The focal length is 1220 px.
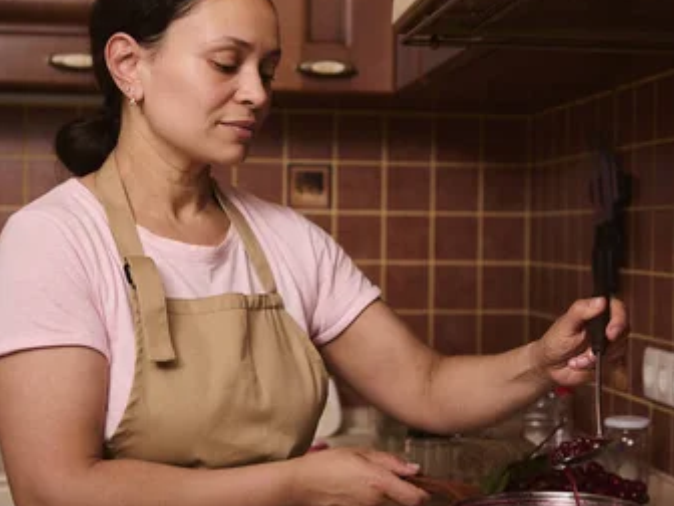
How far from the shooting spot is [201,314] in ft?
4.49

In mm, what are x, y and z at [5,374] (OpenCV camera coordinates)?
(-322, 118, 1220)

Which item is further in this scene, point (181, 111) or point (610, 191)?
point (610, 191)

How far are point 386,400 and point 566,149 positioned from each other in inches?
33.0

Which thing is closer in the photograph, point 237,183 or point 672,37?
point 672,37

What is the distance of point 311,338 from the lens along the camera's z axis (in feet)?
5.09

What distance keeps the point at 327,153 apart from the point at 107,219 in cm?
111

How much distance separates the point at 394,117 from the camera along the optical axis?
8.04 ft

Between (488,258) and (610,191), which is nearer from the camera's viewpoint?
(610,191)

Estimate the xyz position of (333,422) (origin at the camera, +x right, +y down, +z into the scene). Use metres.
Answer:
(-0.01, 0.32, 2.30)

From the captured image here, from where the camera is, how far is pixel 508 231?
249 centimetres

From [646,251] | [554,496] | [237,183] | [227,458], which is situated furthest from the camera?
[237,183]

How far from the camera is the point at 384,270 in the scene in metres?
2.46

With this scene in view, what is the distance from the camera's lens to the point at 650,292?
5.89ft

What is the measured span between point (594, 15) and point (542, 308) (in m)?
1.18

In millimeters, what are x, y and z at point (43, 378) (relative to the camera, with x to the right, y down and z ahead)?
(-283, 122, 1210)

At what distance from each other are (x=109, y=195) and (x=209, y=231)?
0.42 feet

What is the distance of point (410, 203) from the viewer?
2465mm

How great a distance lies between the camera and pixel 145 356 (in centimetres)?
130

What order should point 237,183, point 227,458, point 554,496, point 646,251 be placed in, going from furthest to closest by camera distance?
1. point 237,183
2. point 646,251
3. point 227,458
4. point 554,496

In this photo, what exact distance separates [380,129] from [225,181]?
1.07 feet

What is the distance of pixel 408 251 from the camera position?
247cm

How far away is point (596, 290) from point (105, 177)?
0.86 metres
